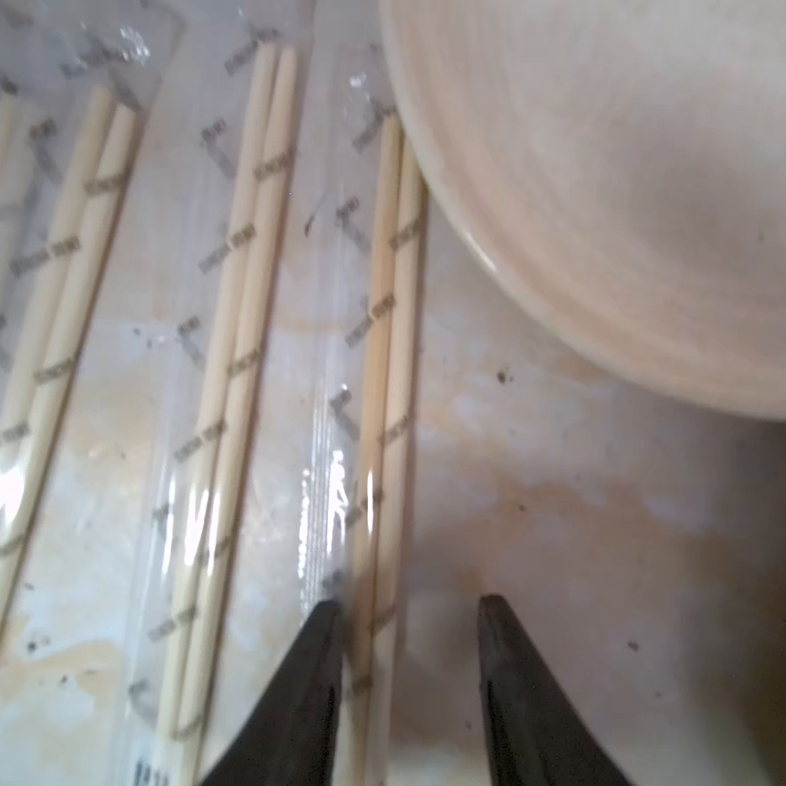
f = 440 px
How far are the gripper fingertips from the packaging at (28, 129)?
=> 131 millimeters in a straight line.
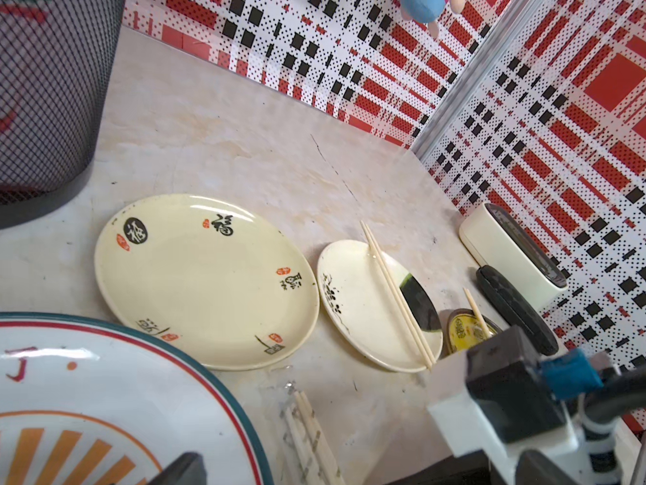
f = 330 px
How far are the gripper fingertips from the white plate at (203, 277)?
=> 191 millimeters in a straight line.
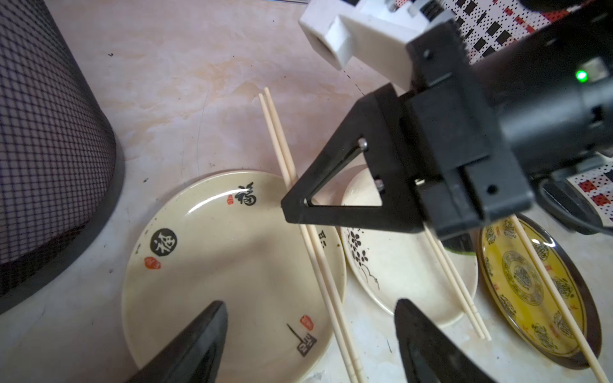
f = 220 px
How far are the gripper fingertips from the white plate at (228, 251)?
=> 97 millimeters in a straight line.
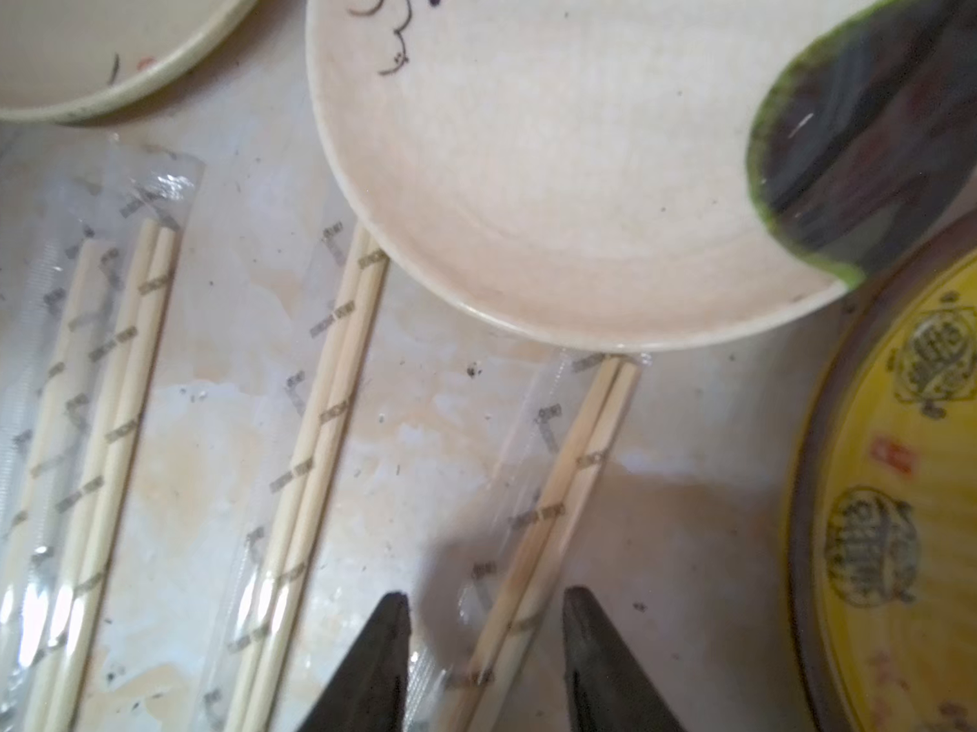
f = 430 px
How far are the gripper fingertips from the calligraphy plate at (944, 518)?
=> 99 millimeters in a straight line.
